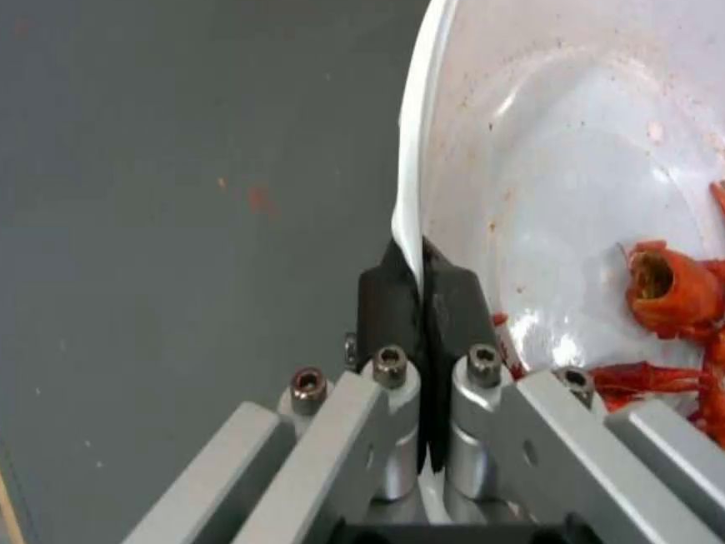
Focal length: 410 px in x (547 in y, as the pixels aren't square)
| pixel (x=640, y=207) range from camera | 19 centimeters |
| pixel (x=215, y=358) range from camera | 18 centimeters |
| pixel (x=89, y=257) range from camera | 18 centimeters |
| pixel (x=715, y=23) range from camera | 17 centimeters |
